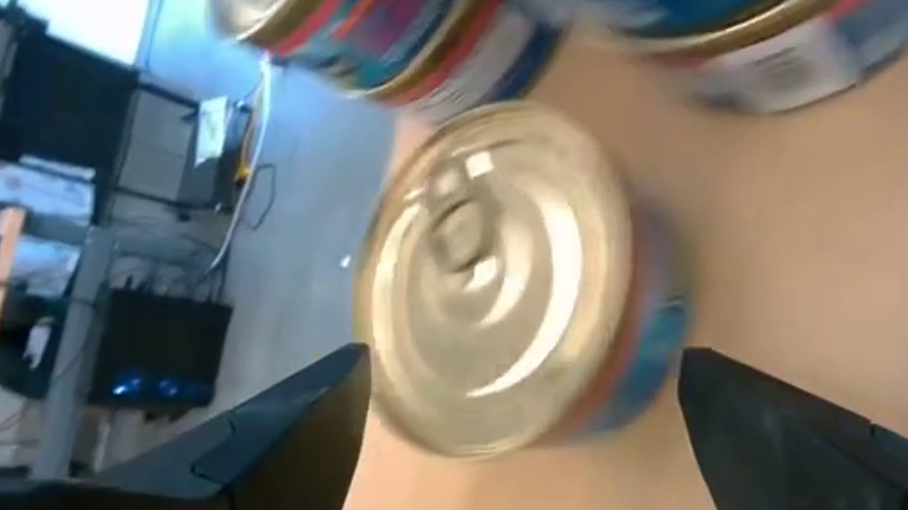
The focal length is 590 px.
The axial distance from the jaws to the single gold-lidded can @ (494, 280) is 2 cm.
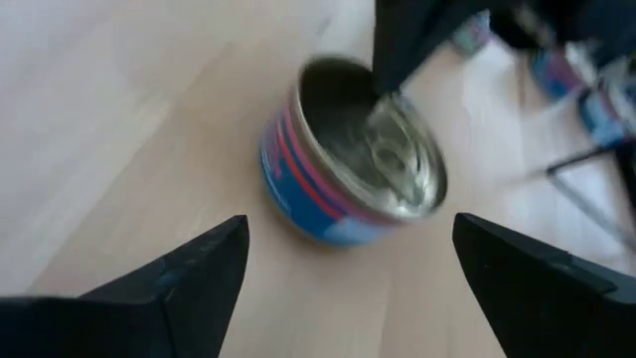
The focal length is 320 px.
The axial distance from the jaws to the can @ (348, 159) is 3 cm.
